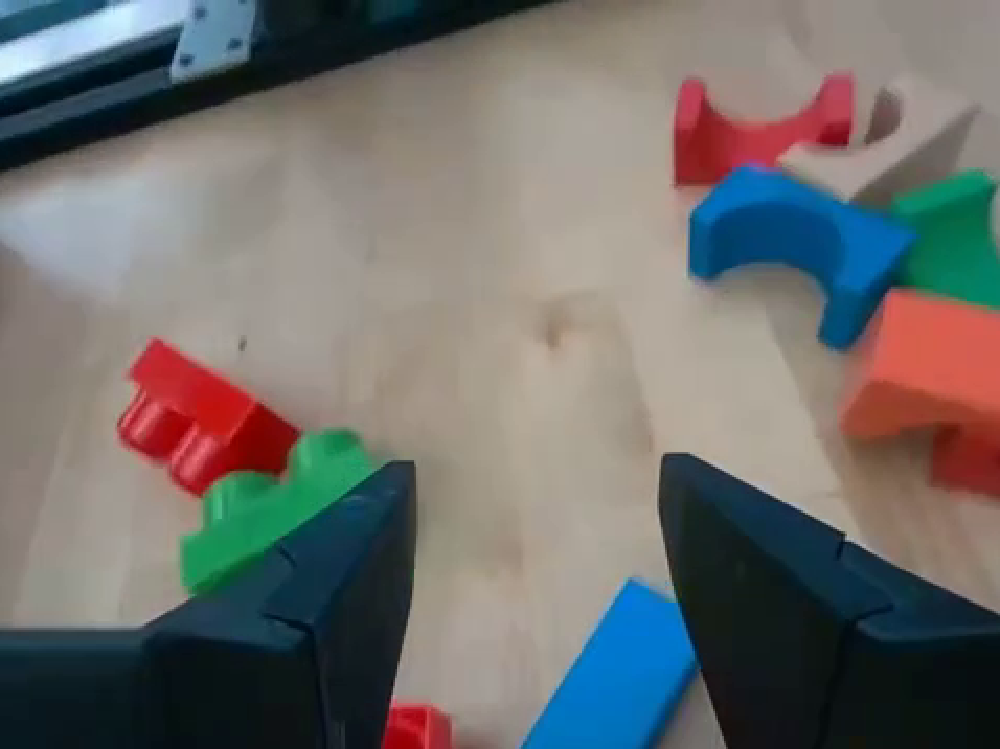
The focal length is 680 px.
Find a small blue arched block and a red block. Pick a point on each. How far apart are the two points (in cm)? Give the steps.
Small blue arched block: at (764, 220), depth ~ 22.2 cm
Red block: at (197, 425), depth ~ 22.9 cm
Difference in the image plane ~ 20.1 cm
Depth difference = 22.9 - 22.2 = 0.7 cm
Distance = sqrt(difference in the image plane**2 + depth difference**2) = sqrt(20.1**2 + 0.7**2) = 20.1 cm
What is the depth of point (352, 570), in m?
0.070
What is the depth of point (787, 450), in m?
0.201
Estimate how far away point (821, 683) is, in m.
0.064
